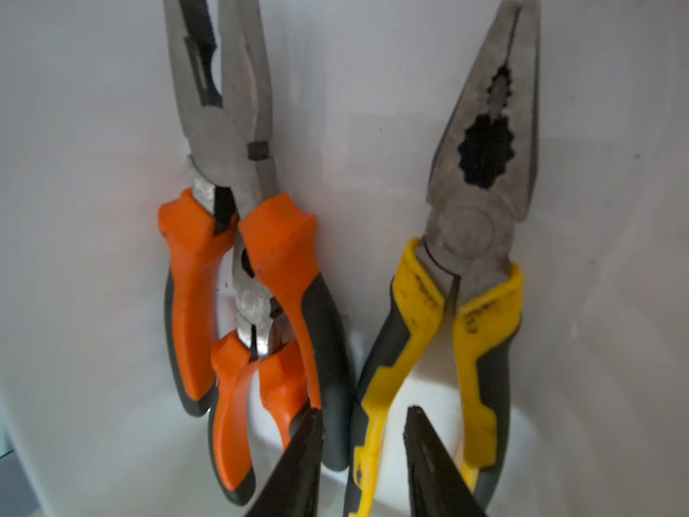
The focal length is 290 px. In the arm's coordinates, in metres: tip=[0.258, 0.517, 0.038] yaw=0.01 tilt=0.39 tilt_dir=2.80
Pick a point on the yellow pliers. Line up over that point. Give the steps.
Yellow pliers: pixel (455, 266)
Where the gripper would land: (372, 421)
Error right in the picture ≈ 0.021 m
Error up in the picture ≈ 0.053 m
Picture right, in the arm's axes = (cos(yaw), sin(yaw)) = (cos(0.01), sin(0.01)) = (1.000, 0.010)
Picture up, in the arm's axes = (-sin(yaw), cos(yaw)) = (-0.010, 1.000)
Move = error right × picture right + error up × picture up = 0.021 × (1.000, 0.010) + 0.053 × (-0.010, 1.000) = (0.020, 0.053) m
New position = tip + move = (0.258, 0.517) + (0.020, 0.053) = (0.278, 0.570) m
Distance to move = √(0.020² + 0.053²) = 0.057 m
Already lined up (within 0.02 m)? 0.057 ≥ 0.02, so no
